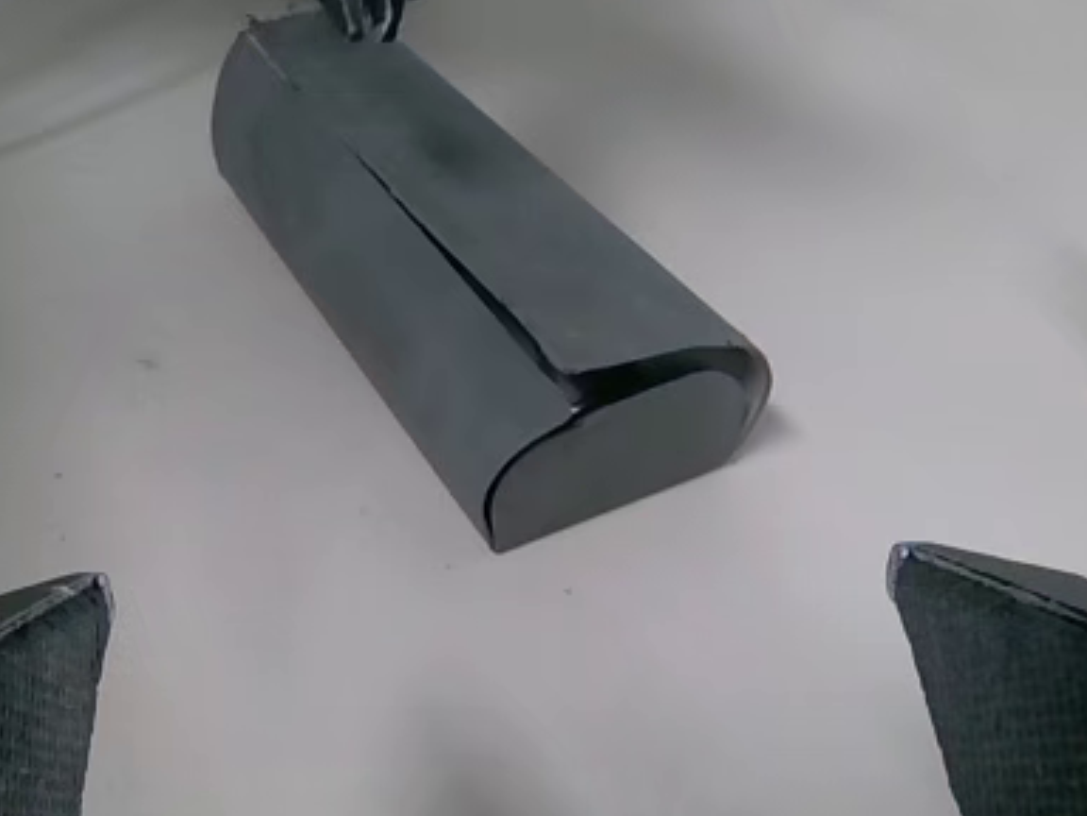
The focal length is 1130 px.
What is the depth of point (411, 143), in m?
0.251
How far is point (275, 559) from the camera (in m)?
0.211
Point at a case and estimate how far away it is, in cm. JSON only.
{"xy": [462, 332], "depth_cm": 21.2}
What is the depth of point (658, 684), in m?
0.190
